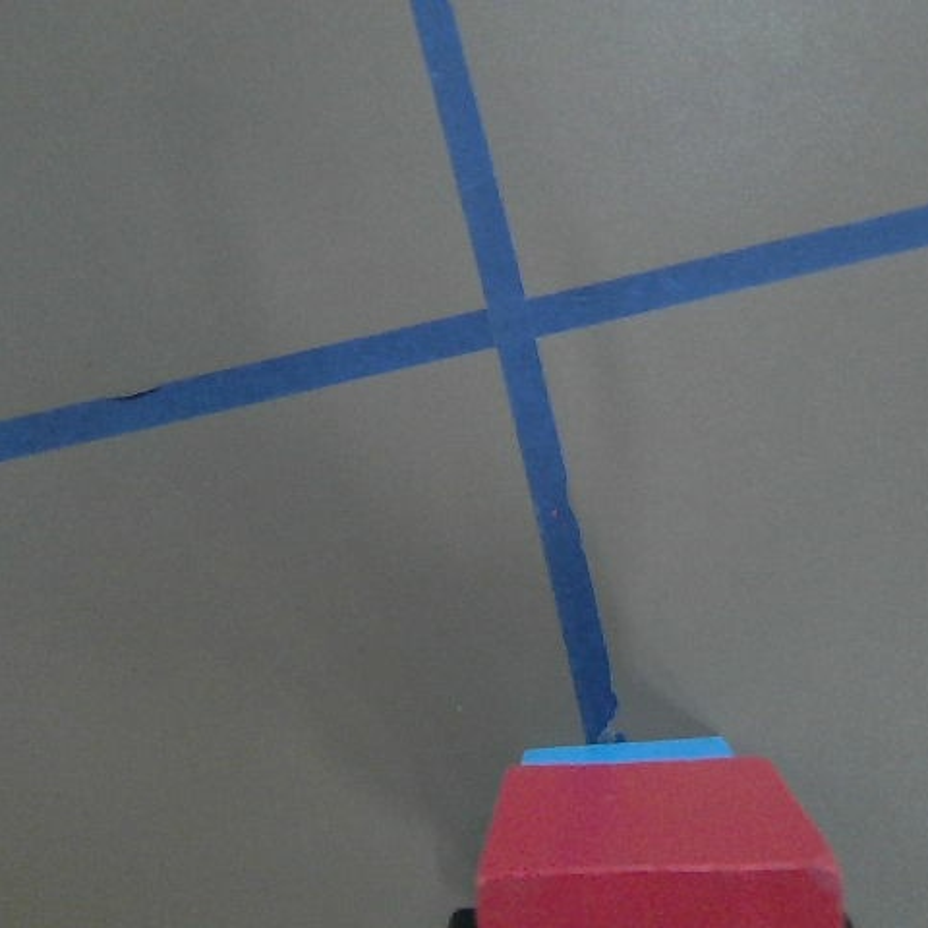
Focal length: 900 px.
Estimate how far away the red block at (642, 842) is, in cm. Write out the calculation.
True size ≈ 5.2 cm
Opposite edges: (488, 842), (826, 842)
Size in the image = 826 − 488 = 338 px
Depth = focal length × true size ÷ size in the image = 900 × 5.2 ÷ 338 = 13.8 cm
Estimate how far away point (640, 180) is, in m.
0.223
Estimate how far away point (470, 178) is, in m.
0.224
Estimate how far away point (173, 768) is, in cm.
22.2
